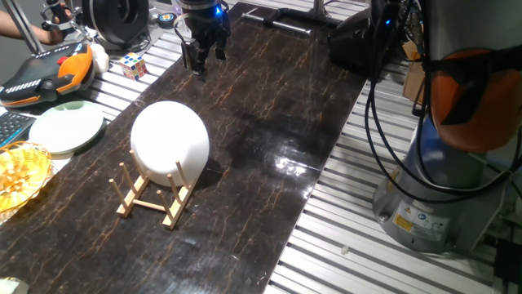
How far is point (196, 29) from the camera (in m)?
0.72
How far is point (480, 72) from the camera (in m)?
0.45
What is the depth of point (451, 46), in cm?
46.8
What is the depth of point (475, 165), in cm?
51.1
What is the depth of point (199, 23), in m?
0.71
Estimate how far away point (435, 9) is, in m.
0.47
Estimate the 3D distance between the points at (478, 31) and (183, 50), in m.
0.50
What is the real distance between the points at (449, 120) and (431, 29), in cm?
12.1
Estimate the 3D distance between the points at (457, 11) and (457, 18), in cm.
0.9
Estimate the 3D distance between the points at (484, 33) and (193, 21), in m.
0.48
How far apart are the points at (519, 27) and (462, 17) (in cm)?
6.0
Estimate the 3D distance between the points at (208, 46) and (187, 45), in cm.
5.3
